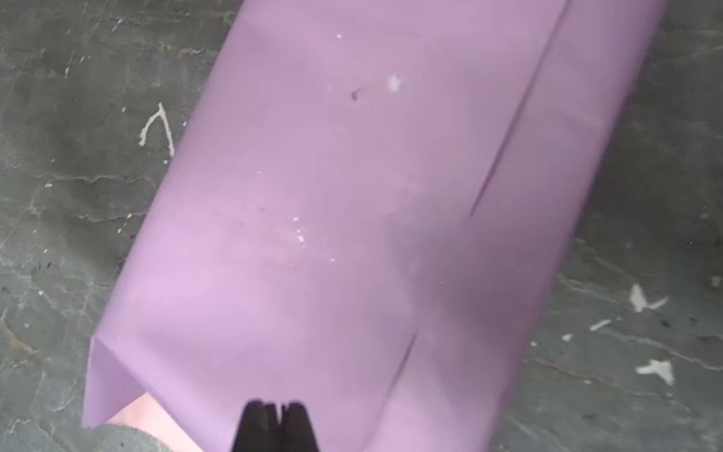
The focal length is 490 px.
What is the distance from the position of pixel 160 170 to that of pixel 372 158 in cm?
15.3

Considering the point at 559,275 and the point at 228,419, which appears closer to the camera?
the point at 228,419

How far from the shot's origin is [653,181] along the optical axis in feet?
0.735

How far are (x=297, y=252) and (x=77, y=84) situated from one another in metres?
0.212

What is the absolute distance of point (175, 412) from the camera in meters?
0.168

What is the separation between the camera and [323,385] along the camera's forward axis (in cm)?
15.7

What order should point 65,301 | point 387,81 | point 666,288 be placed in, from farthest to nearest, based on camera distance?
point 65,301 > point 666,288 > point 387,81

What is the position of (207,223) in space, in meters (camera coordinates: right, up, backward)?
(-0.055, 0.001, -0.169)

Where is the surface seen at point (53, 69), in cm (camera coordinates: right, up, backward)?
(-19.9, 9.3, -27.8)

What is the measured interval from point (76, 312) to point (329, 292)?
0.605 feet

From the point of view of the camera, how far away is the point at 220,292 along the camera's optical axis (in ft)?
0.543

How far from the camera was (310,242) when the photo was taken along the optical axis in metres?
0.161

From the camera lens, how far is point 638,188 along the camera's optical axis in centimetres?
22.5

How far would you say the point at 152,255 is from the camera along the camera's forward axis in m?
0.172

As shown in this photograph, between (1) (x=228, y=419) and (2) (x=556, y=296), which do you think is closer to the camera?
(1) (x=228, y=419)

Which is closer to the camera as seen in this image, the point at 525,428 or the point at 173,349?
the point at 173,349

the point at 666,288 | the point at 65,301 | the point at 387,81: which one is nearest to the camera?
the point at 387,81

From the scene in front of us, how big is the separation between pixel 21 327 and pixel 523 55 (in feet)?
0.954

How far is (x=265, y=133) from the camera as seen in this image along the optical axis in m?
0.167

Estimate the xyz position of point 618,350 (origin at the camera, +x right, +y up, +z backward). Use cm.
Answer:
(9.7, -4.3, -22.3)

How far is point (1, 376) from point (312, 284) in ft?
0.753

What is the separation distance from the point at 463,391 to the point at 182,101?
7.83 inches

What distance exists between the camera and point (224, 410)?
0.162 metres
